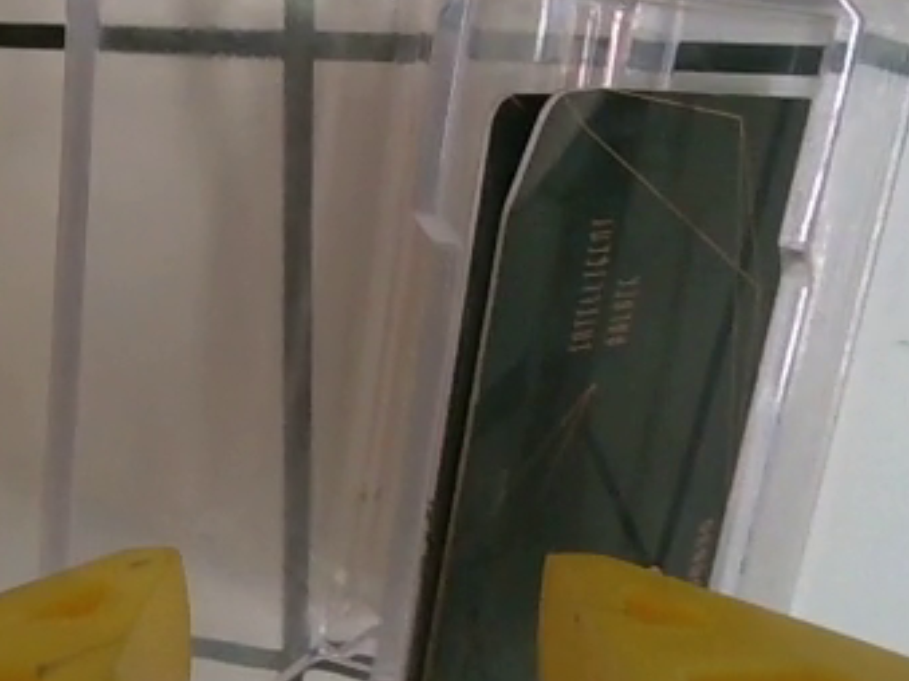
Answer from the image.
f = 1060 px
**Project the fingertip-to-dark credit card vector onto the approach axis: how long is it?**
Around 26 millimeters

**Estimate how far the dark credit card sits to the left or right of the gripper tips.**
27 millimeters to the right

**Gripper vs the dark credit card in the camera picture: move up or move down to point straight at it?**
Up

